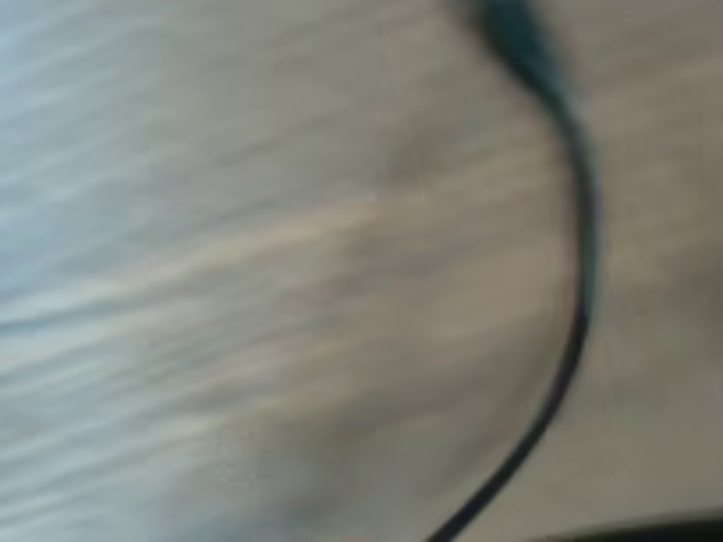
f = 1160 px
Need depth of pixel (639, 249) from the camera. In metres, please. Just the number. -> 0.358
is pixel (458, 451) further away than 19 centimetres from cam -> yes
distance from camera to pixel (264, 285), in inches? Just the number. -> 11.9
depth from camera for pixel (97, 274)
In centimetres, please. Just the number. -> 28.0
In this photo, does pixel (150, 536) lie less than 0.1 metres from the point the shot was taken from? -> no
